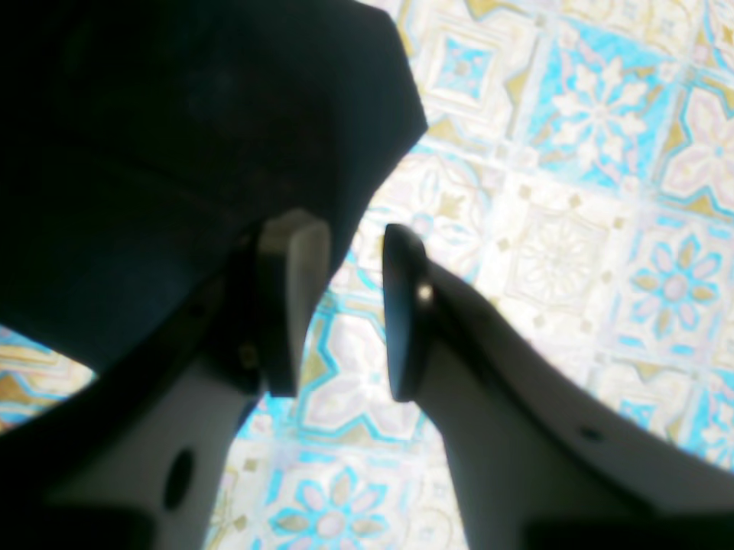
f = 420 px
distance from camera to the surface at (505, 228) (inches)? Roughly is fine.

Its depth is about 10 inches.

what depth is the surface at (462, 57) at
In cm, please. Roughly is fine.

Somewhere near 23 centimeters.

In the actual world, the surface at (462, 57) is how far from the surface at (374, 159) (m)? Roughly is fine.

Best guess: 0.08 meters.

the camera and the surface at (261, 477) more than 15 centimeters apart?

yes

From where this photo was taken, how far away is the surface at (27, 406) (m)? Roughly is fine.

The depth is 0.19 meters.

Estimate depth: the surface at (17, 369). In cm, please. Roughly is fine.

About 19 centimeters.

